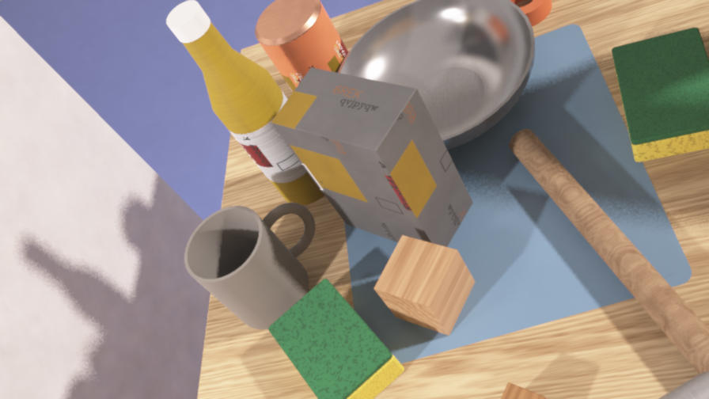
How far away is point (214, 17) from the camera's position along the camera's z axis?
2.81 meters

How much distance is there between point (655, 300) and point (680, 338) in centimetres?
3.2

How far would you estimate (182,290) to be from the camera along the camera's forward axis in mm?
1148

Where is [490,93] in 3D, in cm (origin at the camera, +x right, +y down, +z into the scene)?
(13.1, -10.2, 73.1)

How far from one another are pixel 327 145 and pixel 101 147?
573mm

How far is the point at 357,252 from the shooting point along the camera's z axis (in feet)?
2.27

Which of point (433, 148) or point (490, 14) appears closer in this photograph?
point (433, 148)

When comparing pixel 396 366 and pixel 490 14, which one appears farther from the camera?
pixel 490 14

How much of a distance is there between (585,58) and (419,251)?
0.27 meters

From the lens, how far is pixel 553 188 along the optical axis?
0.62m

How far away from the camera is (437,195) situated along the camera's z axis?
2.036 ft

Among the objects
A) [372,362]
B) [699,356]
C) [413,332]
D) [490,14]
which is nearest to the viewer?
[699,356]

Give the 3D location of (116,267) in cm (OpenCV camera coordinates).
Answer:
(-31.9, 9.1, 101.2)

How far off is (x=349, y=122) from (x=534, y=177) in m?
0.18

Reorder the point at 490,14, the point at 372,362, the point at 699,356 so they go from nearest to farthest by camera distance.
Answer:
1. the point at 699,356
2. the point at 372,362
3. the point at 490,14

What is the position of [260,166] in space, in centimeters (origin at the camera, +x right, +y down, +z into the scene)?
(-8.9, -3.1, 71.2)

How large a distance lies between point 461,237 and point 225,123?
0.23 m

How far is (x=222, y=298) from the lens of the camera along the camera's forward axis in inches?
25.33

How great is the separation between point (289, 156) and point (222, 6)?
2285mm

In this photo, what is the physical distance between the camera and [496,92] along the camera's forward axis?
0.73 m

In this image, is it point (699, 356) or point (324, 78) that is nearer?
point (699, 356)

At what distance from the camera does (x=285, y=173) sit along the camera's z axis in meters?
0.71

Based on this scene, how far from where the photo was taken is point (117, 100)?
2.75 m
